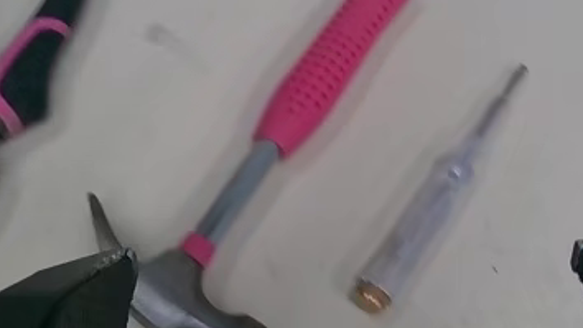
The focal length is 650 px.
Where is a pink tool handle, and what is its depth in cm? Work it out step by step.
Location: (310, 89)
Opposite edges: (313, 42), (356, 72)
Size in the image = √((356 - 313)² + (72 - 42)²) = 52 px
Physical size ≈ 2.1 cm
Depth = focal length × physical size / size in the image = 650 × 2.1 / 52 = 26.2 cm
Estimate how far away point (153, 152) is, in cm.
23.2
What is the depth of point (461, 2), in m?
0.282
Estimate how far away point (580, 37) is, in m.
0.287
